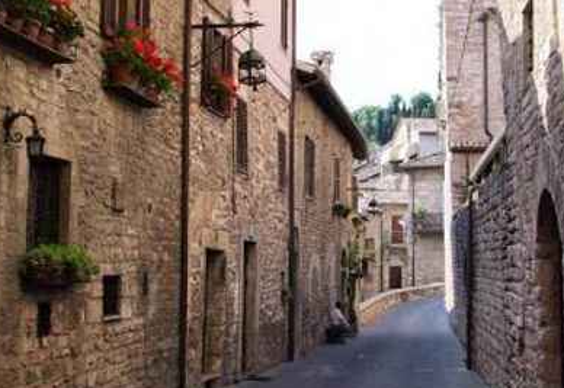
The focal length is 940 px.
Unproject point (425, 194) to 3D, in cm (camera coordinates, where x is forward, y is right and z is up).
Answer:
(4799, 738, 0)

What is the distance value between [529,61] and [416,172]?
130ft

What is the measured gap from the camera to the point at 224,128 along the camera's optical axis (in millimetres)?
13607

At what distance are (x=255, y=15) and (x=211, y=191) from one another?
13.1ft

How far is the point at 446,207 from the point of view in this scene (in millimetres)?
28049

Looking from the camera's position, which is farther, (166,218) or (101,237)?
(166,218)

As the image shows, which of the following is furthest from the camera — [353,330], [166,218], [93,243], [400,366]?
[353,330]

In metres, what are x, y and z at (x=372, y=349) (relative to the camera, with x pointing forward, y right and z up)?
(20.16, 1.96, -3.36)

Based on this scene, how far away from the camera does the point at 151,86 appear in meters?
9.80

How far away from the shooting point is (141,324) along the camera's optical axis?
33.3ft

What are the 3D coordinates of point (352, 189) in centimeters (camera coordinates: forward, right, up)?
(2906, 219, 13)

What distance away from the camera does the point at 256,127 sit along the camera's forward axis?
15757 millimetres

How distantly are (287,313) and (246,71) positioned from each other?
5445 millimetres

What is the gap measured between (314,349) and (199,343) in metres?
8.56

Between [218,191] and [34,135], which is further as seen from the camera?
[218,191]

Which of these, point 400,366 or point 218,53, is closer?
point 218,53

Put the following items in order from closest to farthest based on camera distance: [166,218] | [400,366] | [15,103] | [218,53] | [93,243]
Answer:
[15,103] < [93,243] < [166,218] < [218,53] < [400,366]

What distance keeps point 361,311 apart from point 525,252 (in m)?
20.9

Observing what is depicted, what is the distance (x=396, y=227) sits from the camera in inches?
2041

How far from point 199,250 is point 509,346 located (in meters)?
4.20

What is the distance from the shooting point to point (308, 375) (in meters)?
14.8

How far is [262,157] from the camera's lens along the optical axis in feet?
53.0

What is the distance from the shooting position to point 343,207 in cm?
2488
